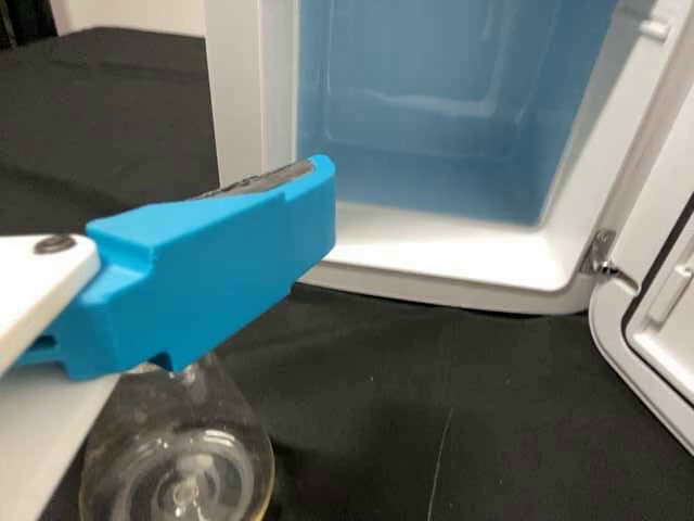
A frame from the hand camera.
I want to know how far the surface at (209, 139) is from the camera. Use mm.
Estimated at 565 mm.

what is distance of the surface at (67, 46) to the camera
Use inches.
It's about 33.9 in away.

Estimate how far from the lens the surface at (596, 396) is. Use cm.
Roughly 28.5 cm.

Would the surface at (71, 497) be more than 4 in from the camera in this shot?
yes

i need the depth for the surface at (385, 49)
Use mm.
I'd estimate 437 mm.

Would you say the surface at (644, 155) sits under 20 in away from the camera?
yes

